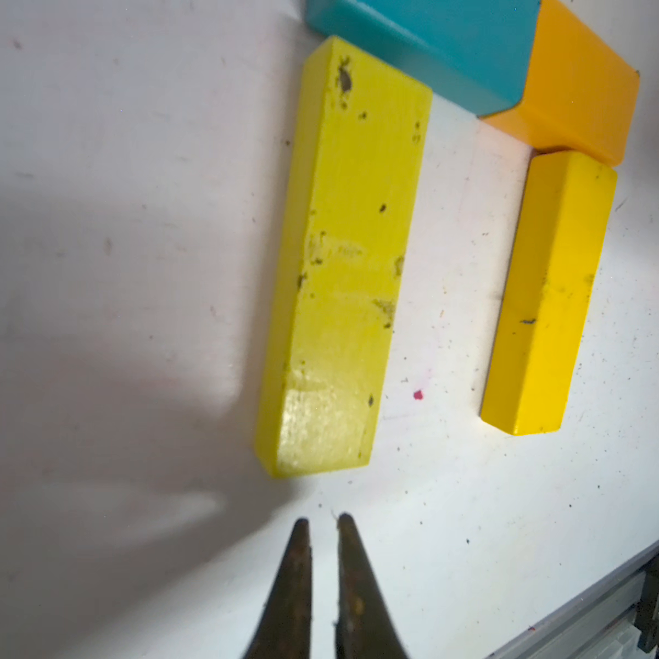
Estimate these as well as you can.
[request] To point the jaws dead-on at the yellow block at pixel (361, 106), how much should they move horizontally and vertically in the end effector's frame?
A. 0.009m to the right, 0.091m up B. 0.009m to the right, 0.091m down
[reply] A. 0.009m to the right, 0.091m up
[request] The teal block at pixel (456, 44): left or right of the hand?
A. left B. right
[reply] B. right
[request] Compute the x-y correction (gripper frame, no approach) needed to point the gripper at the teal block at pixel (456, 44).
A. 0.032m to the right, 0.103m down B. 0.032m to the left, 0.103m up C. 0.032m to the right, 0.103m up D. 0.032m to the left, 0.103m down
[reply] C. 0.032m to the right, 0.103m up
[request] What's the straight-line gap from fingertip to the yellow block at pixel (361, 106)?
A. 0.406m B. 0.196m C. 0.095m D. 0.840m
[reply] C. 0.095m
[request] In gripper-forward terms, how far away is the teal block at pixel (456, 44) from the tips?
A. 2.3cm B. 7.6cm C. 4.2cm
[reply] C. 4.2cm
